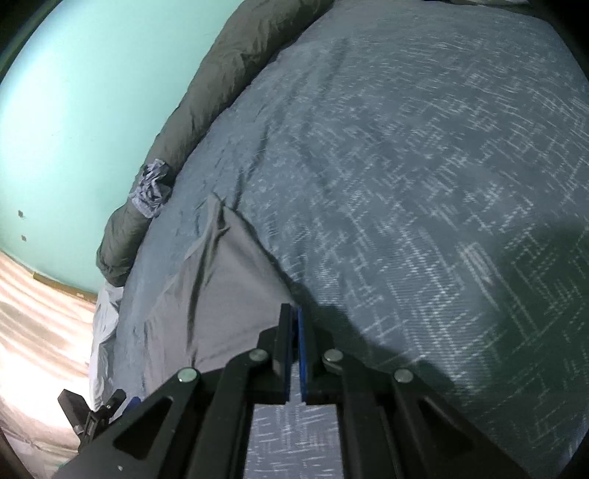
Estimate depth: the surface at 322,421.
4.0 inches or so.
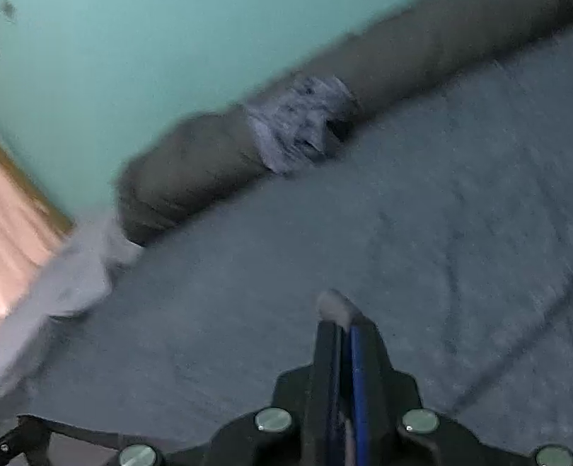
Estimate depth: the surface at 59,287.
53.9 inches or so.
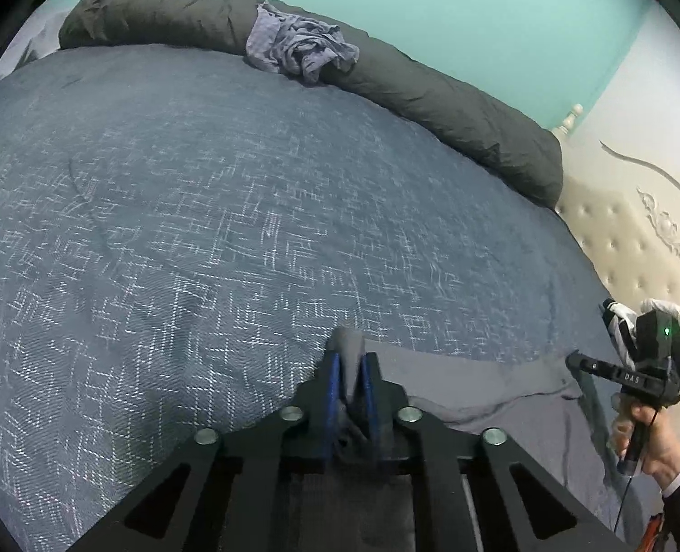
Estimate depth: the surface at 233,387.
4.2 inches or so.
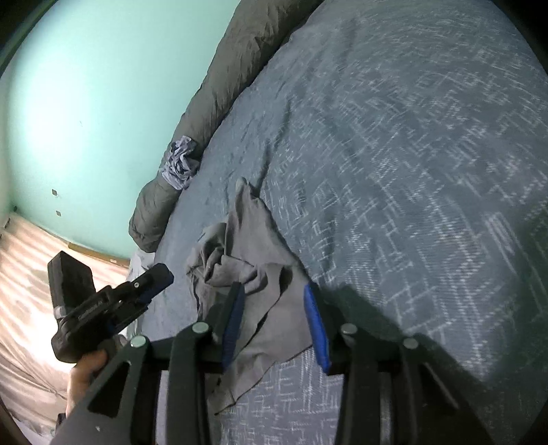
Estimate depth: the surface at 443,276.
2.8 inches or so.
